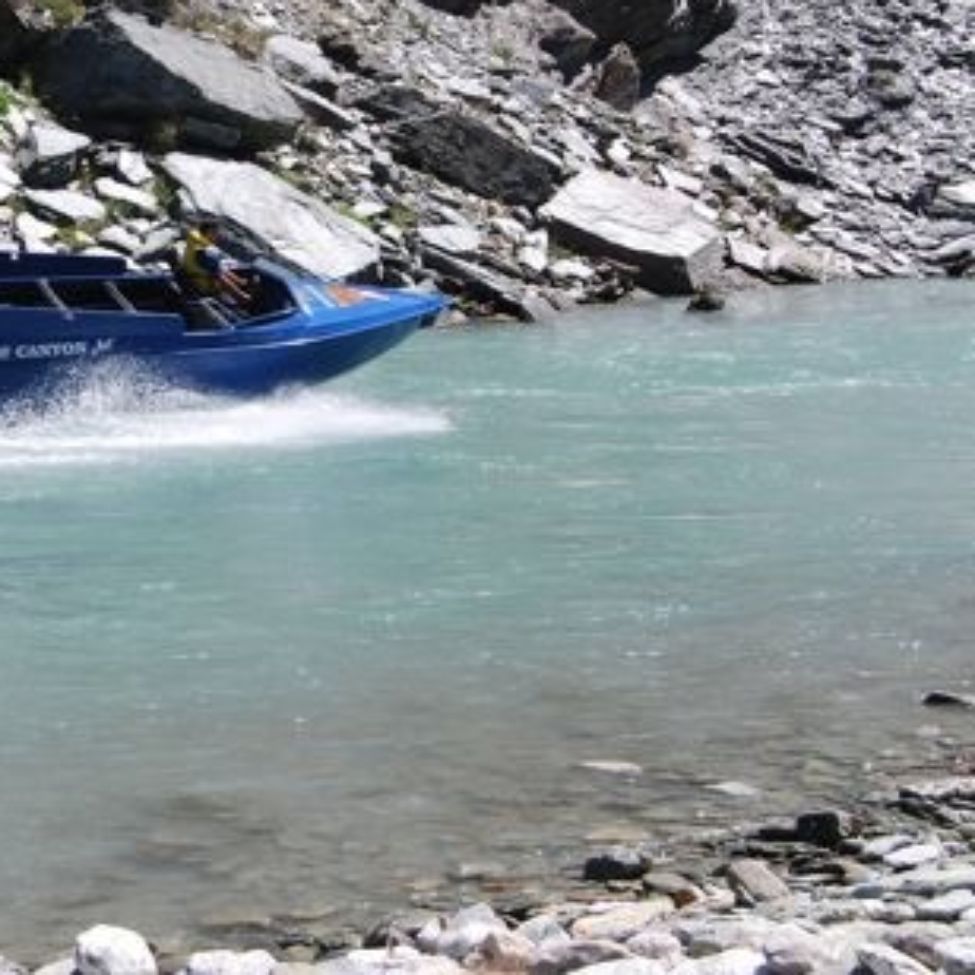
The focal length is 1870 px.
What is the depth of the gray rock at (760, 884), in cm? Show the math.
Opposite edges: (721, 867), (791, 893)
True span ~ 27.0 cm
Span in the image = sqrt((791 - 721)**2 + (893 - 867)**2) = 75 px
Depth = focal length * true span / span in the image = 1870 * 27.0 / 75 = 673.2 cm
